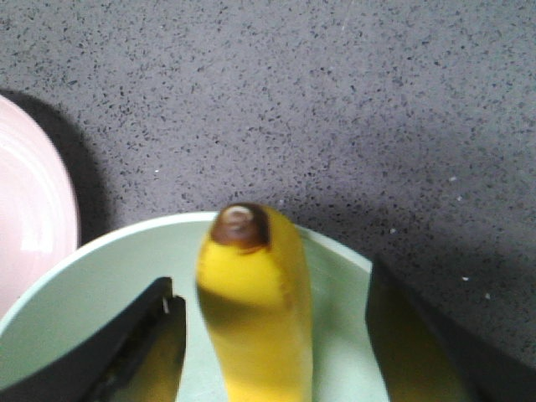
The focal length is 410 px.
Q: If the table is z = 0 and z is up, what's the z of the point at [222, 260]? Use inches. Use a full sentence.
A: Relative to the table, the height of the point at [222, 260] is 5.0 inches.
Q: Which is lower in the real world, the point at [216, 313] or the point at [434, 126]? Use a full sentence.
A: The one that's lower is the point at [434, 126].
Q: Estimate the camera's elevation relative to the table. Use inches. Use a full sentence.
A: The lens's height over the table is 9.6 inches.
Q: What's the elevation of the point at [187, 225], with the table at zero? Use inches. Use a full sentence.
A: The point at [187, 225] is 3.7 inches above the table.
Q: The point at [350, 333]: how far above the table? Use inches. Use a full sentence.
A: The point at [350, 333] is 1.5 inches above the table.
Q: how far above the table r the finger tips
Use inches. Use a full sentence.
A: The fingertips are 4.9 inches off the table.
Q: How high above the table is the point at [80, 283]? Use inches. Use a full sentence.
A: The point at [80, 283] is 3.2 inches above the table.
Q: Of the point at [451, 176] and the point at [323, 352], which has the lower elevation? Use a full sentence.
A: Of the point at [451, 176] and the point at [323, 352], the point at [451, 176] is lower.
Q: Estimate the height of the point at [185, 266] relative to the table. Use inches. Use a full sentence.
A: The point at [185, 266] is 2.0 inches above the table.
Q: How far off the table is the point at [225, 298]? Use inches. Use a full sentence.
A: Relative to the table, the height of the point at [225, 298] is 4.7 inches.
